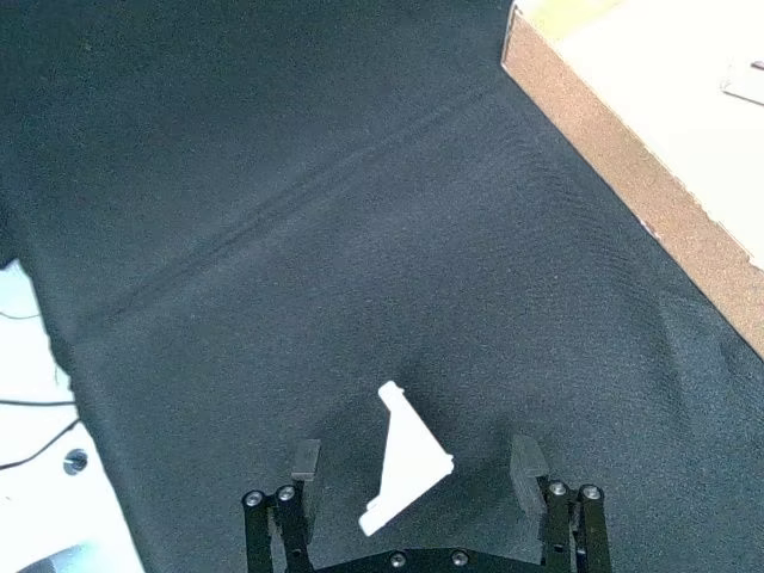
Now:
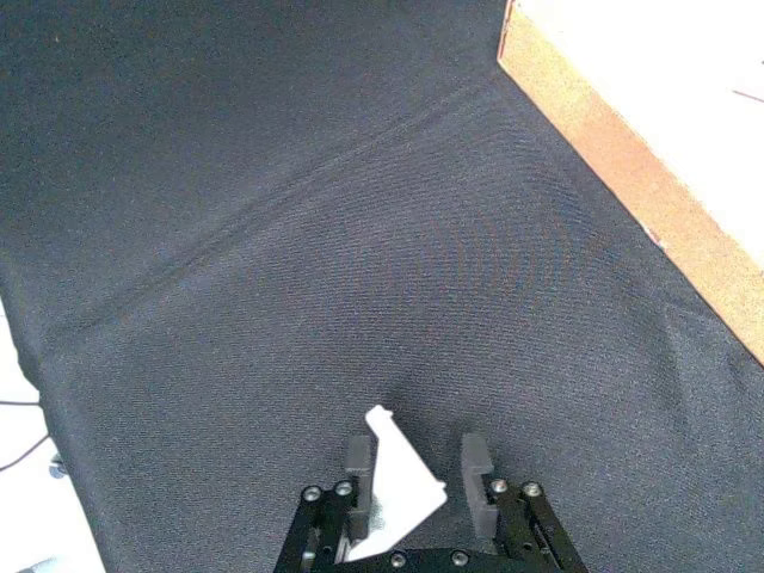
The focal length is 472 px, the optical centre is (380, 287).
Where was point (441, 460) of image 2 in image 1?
[448, 435]
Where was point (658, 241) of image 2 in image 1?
[652, 232]
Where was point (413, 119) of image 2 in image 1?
[421, 120]
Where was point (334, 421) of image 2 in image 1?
[349, 401]
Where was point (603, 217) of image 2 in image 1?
[601, 211]
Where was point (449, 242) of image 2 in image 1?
[456, 235]
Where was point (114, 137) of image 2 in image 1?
[139, 138]
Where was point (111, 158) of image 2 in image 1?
[137, 156]
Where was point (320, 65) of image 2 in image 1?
[333, 69]
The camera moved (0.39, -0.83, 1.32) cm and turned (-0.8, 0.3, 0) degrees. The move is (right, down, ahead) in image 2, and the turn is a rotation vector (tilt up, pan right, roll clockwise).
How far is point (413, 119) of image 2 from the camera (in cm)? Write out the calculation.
In image 1: (421, 120)
Lens distortion: small
With the camera's turn undone = (421, 120) rotated by (0.8, -0.3, 0) degrees = (419, 113)
Parallax in x = 419 - 413 = 6 px, too small to triangulate
Estimated depth ~ 23.5 cm
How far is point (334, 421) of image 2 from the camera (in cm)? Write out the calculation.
In image 1: (349, 401)
Lens distortion: small
With the camera's turn undone = (349, 401) rotated by (0.8, -0.3, 0) degrees = (347, 394)
Parallax in y = 394 - 421 = -27 px
Pixels from centre = 394 - 287 = 107 px
Depth = (focal length * move down - pixels from centre * move ahead) / parallax = (472 * (-0.83) - 107 * 1.32) / (-27) = (-391.76 - 141.24) / (-27) = -533 / (-27) = 19.7 cm
